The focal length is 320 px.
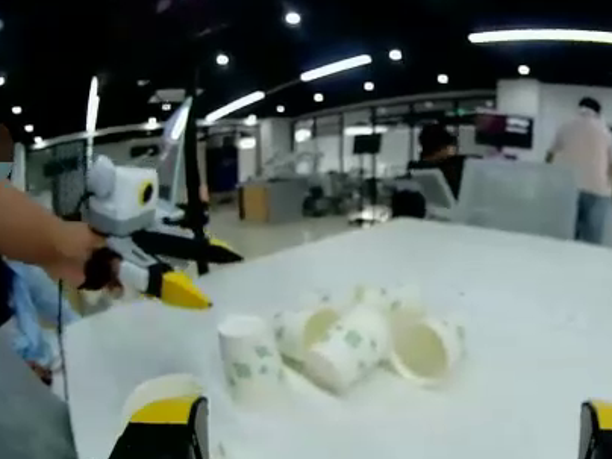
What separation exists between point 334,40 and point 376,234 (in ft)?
12.919

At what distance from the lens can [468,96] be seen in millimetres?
4886

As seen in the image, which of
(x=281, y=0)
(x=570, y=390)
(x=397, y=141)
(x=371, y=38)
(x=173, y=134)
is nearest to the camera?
(x=570, y=390)

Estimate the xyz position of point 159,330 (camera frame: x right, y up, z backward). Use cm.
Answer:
(-24.6, -15.2, -46.6)

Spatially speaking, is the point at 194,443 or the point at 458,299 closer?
the point at 194,443

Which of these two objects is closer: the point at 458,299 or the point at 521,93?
the point at 458,299

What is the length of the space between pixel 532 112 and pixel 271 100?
4.691 m

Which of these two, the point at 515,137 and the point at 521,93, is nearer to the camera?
the point at 515,137

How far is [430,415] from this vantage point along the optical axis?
24.3 cm

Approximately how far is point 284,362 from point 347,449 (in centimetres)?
14.8

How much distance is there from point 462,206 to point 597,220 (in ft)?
4.850

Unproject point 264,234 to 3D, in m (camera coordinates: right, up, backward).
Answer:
(-0.640, -0.061, -4.897)

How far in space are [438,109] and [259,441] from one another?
6121 millimetres

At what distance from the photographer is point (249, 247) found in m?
4.211

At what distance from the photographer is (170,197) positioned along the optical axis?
66.5 centimetres

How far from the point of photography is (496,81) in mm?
4293

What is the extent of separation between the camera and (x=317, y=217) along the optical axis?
19.446 ft

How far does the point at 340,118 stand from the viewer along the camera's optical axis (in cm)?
576.0

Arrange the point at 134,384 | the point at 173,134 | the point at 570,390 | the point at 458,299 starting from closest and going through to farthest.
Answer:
the point at 570,390, the point at 134,384, the point at 458,299, the point at 173,134

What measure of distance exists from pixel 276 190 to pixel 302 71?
2.083m

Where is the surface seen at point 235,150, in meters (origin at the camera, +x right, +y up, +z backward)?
(-1.426, 1.529, -6.091)

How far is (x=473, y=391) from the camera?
26.1 centimetres

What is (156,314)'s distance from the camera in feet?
1.745
